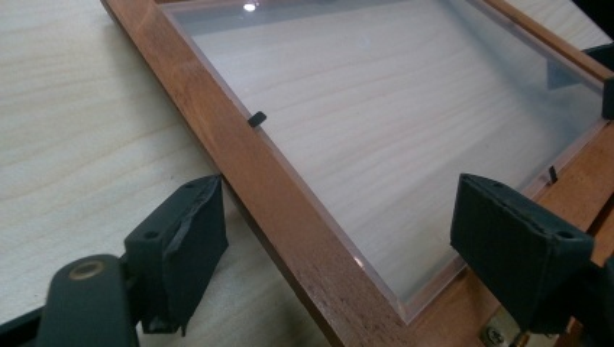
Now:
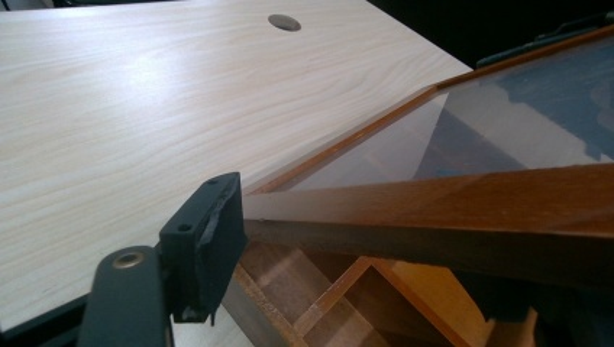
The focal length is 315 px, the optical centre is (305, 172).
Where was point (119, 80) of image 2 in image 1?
out of view
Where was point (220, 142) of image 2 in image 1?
hidden
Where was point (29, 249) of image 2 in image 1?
out of view
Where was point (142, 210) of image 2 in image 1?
hidden
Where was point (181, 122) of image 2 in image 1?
hidden
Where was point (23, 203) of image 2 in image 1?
out of view
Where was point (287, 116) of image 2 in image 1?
[360, 92]
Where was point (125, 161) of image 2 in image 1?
[28, 172]
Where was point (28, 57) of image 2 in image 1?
out of view
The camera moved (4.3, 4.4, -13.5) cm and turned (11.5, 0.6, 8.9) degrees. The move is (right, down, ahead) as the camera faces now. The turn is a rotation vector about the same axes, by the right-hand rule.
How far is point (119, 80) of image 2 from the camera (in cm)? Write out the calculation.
In image 1: out of view, so can't triangulate
Depth by eye: about 29.1 cm
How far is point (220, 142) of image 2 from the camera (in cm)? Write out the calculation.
In image 1: hidden, so can't triangulate
Depth by eye: about 27.4 cm
